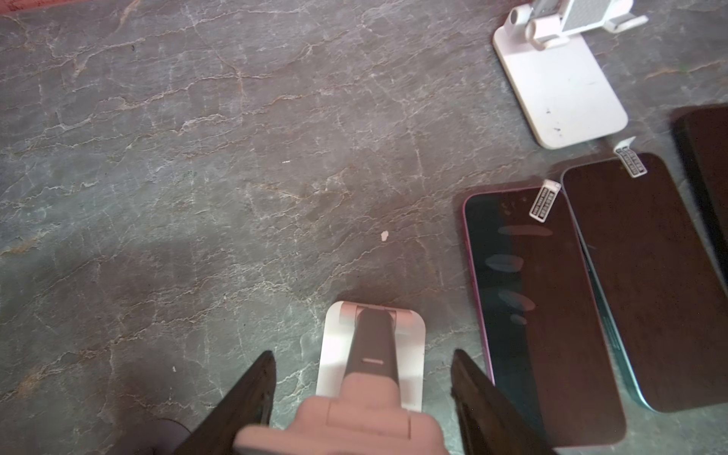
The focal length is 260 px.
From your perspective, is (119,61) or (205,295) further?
(119,61)

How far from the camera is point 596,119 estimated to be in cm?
19.1

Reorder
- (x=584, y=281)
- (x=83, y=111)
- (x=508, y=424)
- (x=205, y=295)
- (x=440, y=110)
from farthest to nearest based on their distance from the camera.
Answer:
(x=83, y=111) > (x=440, y=110) > (x=205, y=295) > (x=584, y=281) > (x=508, y=424)

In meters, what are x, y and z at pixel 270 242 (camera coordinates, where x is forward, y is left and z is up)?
(0.194, 0.067, -0.013)

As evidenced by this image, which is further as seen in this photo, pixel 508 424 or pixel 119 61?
pixel 119 61

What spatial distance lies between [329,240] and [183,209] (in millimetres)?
122

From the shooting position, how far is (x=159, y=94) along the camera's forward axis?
0.775 ft

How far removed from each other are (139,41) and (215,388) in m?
0.309

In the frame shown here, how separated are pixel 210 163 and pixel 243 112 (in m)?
0.051

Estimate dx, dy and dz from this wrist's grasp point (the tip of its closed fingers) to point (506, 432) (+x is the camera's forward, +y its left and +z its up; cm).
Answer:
(-3.5, -3.4, 0.5)

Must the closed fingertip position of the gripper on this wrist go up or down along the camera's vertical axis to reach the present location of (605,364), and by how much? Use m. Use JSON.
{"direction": "down", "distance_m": 0.029}

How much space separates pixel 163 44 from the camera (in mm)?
251

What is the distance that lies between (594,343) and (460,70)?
0.209m

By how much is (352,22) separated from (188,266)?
245mm

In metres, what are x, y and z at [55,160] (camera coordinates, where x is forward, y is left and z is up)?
(0.226, 0.269, 0.052)

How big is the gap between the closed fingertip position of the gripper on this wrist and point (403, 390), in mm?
82

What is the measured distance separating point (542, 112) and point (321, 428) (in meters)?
0.236

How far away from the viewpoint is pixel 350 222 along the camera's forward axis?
0.635 feet

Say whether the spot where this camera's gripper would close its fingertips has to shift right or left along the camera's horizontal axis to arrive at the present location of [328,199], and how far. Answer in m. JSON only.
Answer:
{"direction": "left", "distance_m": 0.025}

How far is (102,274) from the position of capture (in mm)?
197

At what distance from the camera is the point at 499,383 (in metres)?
0.156

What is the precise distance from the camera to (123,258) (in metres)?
0.200

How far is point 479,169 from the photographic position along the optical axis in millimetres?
197

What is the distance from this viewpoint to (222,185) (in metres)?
0.209

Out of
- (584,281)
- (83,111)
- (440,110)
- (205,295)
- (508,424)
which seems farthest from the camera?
(83,111)

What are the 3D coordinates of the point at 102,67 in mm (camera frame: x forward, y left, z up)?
(249, 251, 141)

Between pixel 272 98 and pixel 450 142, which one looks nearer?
pixel 450 142
